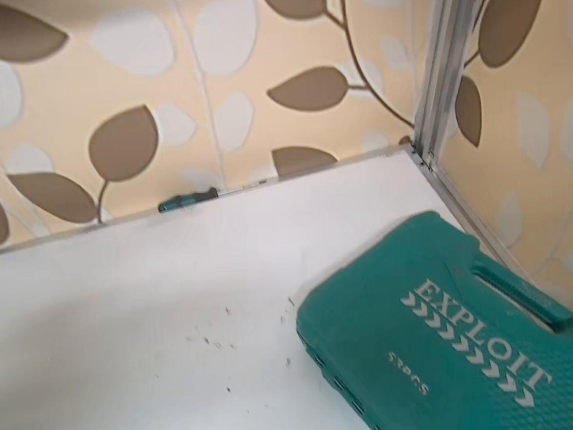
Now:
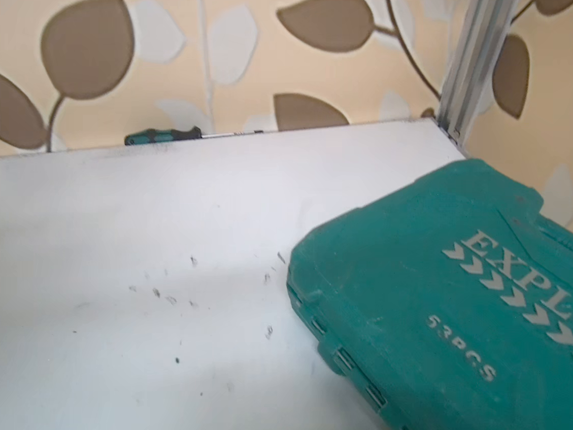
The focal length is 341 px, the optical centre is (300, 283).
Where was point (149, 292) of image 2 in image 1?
[201, 340]
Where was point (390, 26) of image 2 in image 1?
[361, 83]
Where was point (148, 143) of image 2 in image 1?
[177, 208]
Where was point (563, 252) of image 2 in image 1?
[485, 291]
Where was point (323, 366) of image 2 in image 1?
[326, 384]
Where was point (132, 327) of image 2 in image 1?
[193, 368]
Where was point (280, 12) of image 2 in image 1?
[270, 92]
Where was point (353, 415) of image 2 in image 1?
[348, 416]
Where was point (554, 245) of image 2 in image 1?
[480, 287]
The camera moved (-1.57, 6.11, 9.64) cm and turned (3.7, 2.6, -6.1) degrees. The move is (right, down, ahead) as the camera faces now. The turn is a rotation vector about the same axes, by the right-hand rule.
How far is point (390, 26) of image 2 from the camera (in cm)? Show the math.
Match in image 1: (361, 83)
Lens distortion: small, but non-square pixels can throw off triangulation
Estimated depth ≈ 40.7 cm
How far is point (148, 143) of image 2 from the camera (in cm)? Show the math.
Match in image 1: (177, 208)
Lens distortion: small, but non-square pixels can throw off triangulation
Estimated depth ≈ 40.1 cm
